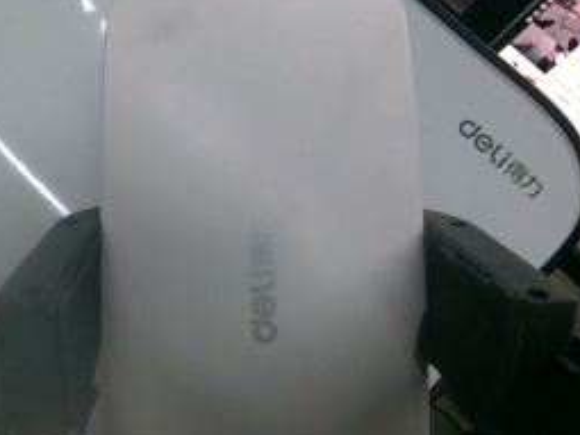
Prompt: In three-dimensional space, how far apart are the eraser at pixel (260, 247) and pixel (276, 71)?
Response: 3.3 centimeters

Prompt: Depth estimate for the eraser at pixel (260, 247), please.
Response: 8.8 centimeters

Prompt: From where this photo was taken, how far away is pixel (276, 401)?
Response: 8.6 centimeters

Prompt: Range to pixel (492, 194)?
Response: 16.0 centimeters

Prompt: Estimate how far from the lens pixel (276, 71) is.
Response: 9.3 centimeters

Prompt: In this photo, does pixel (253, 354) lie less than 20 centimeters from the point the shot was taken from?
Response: Yes

